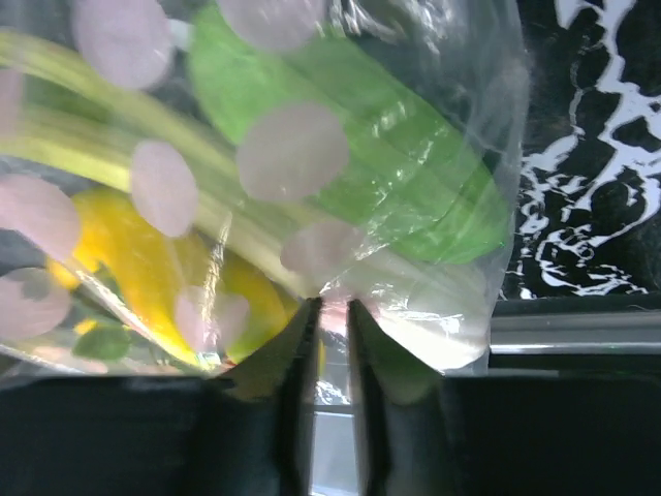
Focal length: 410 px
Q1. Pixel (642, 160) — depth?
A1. 14.3 cm

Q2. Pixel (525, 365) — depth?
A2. 24.8 cm

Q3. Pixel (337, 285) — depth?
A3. 14.2 cm

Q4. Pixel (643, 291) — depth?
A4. 18.9 cm

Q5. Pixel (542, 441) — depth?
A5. 3.1 cm

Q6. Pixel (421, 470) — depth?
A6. 4.1 cm

